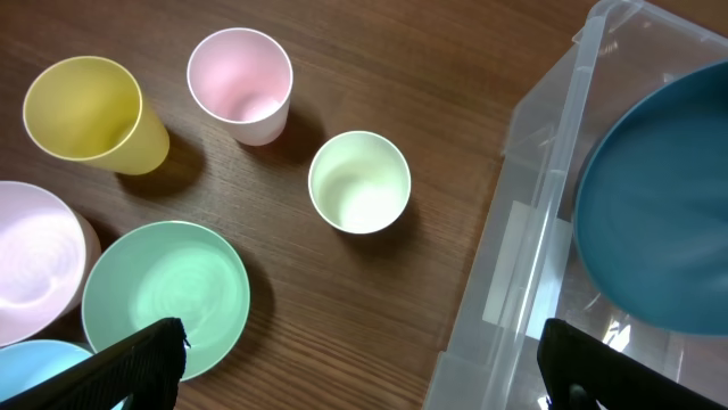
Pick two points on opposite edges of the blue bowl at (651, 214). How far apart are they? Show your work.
Real size ~ 17.9 cm
Opposite edges: (651, 95), (651, 322)
Size in pixels = 322 - 95 = 227 px
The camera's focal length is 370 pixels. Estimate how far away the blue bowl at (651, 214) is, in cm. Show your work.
Distance = focal length * real size / size in pixels = 370 * 17.9 / 227 = 29.2 cm
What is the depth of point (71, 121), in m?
0.288
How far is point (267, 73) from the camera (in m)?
0.323
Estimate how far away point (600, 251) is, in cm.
30.6
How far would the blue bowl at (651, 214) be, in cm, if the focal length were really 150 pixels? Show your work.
Distance = focal length * real size / size in pixels = 150 * 17.9 / 227 = 11.8 cm
